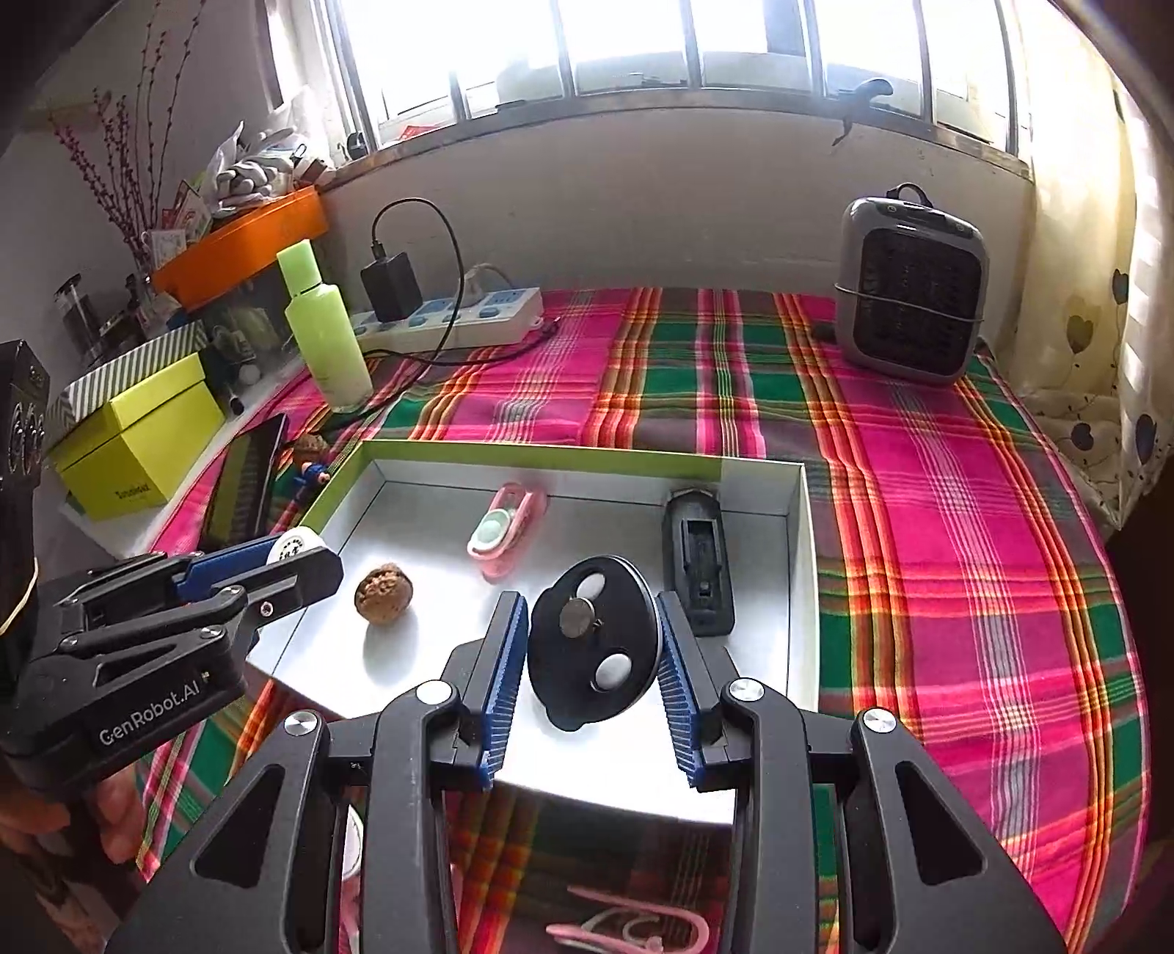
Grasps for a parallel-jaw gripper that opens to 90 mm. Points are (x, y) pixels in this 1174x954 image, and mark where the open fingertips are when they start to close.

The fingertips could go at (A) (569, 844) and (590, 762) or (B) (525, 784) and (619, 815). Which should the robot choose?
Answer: A

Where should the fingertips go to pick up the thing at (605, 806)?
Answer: [[578, 838], [597, 771]]

